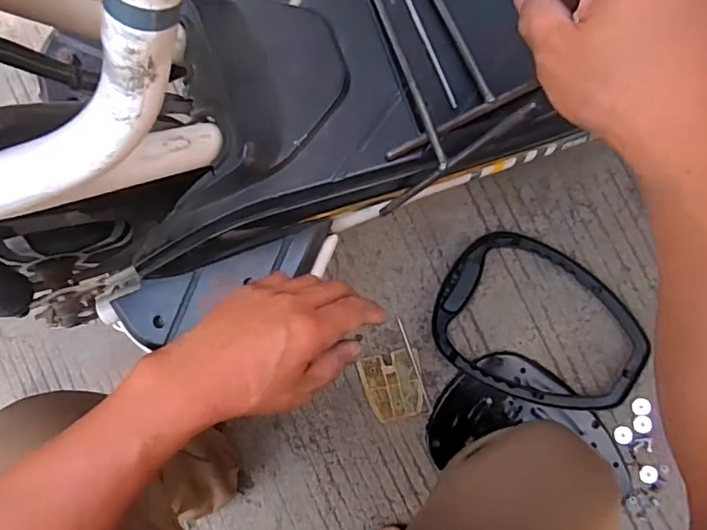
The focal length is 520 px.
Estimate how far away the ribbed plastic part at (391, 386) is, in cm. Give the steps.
Edge pixels: (381, 354), (403, 420)
True span ≈ 11.0 cm
Span in the image = √((403 - 381)² + (420 - 354)²) = 70 px
Distance from the camera = focal length × true span / span in the image = 520 × 11.0 / 70 = 81.7 cm
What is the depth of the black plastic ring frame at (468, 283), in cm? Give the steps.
Edge pixels: (444, 277), (640, 376)
True span ≈ 32.9 cm
Span in the image = √((640 - 444)² + (376 - 277)²) = 220 px
Distance from the camera = focal length × true span / span in the image = 520 × 32.9 / 220 = 77.8 cm
